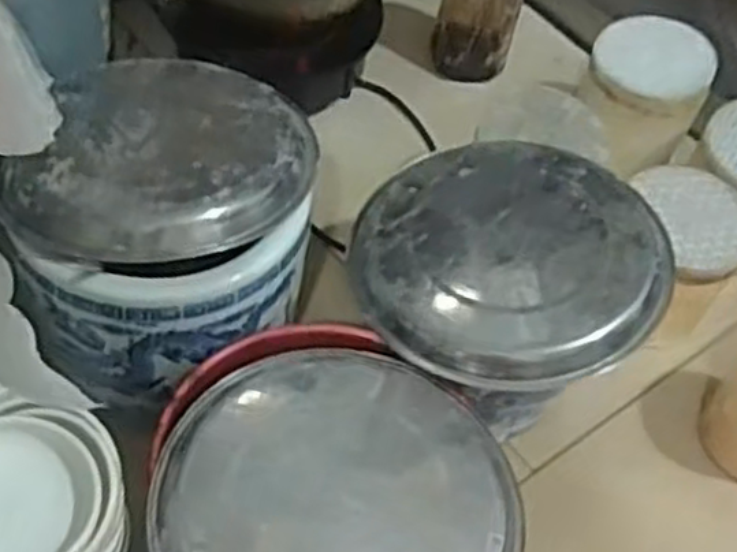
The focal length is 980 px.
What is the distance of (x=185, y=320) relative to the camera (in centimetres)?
56.8

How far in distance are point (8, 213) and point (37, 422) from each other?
0.140m

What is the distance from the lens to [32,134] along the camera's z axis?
235 mm

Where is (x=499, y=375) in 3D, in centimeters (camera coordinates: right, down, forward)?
(8.1, 6.2, 61.5)

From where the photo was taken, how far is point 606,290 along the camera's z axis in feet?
2.036

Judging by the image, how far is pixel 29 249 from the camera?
0.561 m

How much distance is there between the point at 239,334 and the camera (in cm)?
60.3

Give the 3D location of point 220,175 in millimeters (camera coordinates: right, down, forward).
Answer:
(-87, -59, 574)

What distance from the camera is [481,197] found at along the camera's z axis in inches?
25.93

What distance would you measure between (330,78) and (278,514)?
0.456 meters

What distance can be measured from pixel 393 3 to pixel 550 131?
1.025 feet

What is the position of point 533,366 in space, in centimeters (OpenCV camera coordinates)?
(10.2, 5.6, 61.3)

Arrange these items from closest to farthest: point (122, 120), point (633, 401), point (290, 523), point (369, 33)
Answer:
point (290, 523), point (122, 120), point (633, 401), point (369, 33)

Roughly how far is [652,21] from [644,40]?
0.101 feet

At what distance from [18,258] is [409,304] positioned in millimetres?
239

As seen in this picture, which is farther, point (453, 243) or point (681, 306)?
point (681, 306)

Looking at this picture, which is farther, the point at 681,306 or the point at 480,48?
the point at 480,48

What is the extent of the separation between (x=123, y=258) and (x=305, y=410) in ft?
0.443

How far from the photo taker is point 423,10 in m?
1.026

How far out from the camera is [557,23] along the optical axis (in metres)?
1.017

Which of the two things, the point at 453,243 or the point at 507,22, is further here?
the point at 507,22

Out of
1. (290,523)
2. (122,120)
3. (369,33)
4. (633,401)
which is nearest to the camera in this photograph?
(290,523)

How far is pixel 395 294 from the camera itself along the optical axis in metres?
0.624
